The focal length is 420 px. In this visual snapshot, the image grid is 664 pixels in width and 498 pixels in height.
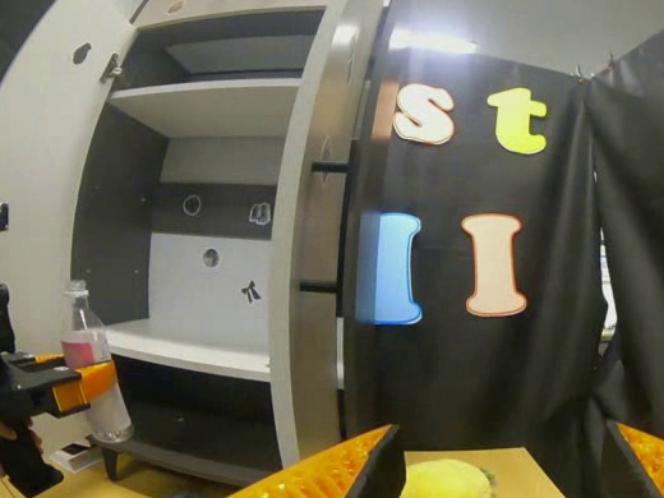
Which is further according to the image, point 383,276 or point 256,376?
point 383,276

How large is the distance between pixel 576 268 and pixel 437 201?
443 millimetres

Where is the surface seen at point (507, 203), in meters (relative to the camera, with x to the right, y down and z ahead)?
(0.473, -0.144, 1.020)

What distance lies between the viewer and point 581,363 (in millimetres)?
896

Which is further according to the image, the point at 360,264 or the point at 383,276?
the point at 383,276

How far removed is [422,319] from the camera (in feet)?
3.235

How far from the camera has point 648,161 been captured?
0.728 metres

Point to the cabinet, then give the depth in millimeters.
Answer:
[220, 350], 676 millimeters

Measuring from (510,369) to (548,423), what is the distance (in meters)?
0.215

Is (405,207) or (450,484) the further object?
(405,207)

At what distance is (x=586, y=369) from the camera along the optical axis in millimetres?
889

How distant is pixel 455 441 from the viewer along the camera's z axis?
3.056 ft

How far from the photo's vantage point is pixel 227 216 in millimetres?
879

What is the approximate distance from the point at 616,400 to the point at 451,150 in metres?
0.894

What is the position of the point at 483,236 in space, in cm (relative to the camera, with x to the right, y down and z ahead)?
(39.5, -3.7, 100.7)

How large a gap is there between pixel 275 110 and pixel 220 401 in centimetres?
66.2

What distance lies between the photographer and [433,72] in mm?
1111

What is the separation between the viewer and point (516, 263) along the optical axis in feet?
3.256
